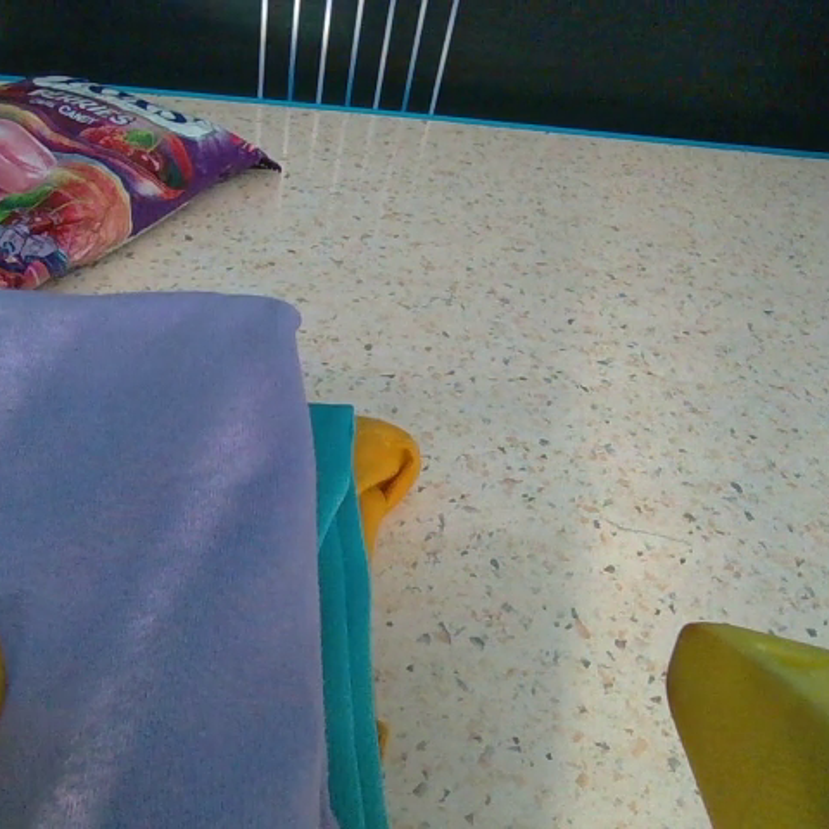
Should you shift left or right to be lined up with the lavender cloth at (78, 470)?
left
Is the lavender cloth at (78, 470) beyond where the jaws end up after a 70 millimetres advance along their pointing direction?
nope
